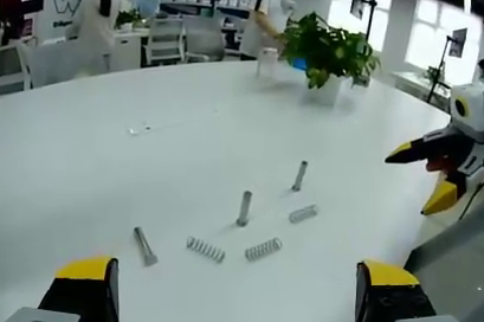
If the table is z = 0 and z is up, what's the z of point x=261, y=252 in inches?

~0.0 in

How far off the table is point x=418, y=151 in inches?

~6.0 in

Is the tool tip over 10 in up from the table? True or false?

False

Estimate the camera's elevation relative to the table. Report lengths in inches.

~10.8 in

